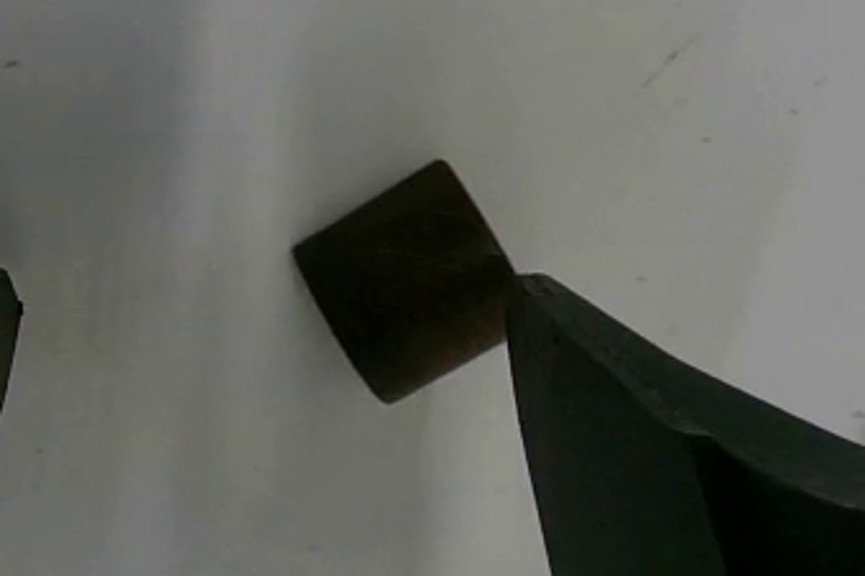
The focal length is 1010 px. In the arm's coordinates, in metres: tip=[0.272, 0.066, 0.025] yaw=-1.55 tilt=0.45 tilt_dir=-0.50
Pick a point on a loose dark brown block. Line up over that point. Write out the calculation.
Loose dark brown block: pixel (406, 281)
Going straight down, the gripper lands at: (239, 243)
Gap right in the image ≈ 0.027 m
Gap up in the image ≈ -0.009 m
Image right, in the arm's axes = (cos(yaw), sin(yaw)) = (cos(-1.55), sin(-1.55)) = (0.021, -1.000)
Image up, in the arm's axes = (-sin(yaw), cos(yaw)) = (1.000, 0.021)
Move = gap right * image right + gap up * image up = 0.027 * (0.021, -1.000) + (-0.009) * (1.000, 0.021) = (-0.008, -0.027) m
Target = tip + move = (0.272, 0.066) + (-0.008, -0.027) = (0.264, 0.039) m
Length of the move = sqrt((-0.008)^2 + (-0.027)^2) = 0.028 m
Lined up to begin with (within 0.02 m)? 0.028 >= 0.02, so no
